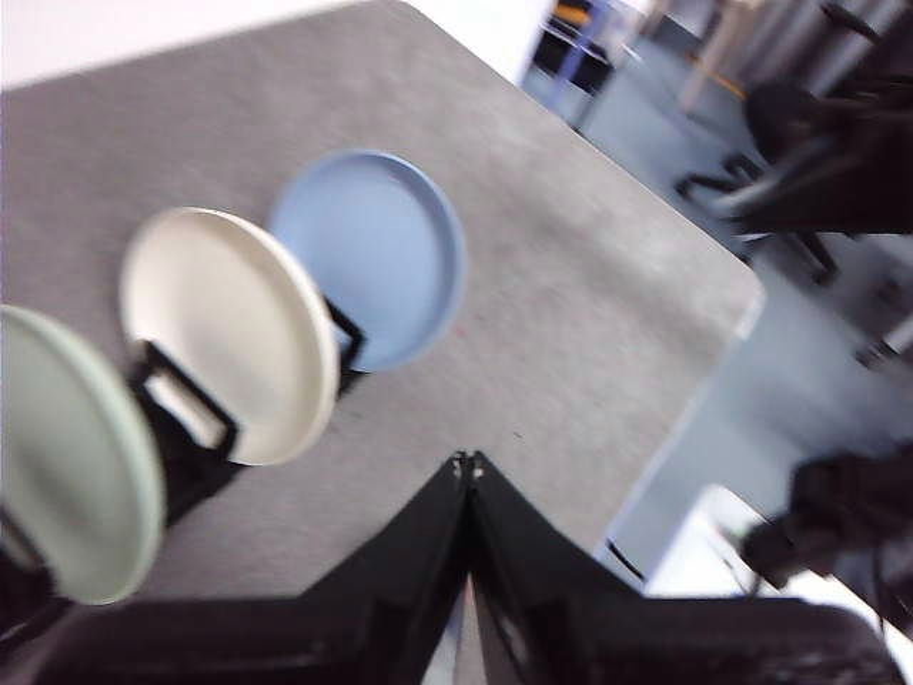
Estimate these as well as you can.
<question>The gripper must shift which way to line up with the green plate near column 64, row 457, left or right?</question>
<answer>left</answer>
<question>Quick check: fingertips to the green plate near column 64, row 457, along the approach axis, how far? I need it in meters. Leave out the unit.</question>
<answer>0.237</answer>
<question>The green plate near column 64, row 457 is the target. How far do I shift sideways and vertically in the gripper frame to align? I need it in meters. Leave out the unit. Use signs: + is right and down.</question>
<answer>[-0.248, 0.135]</answer>
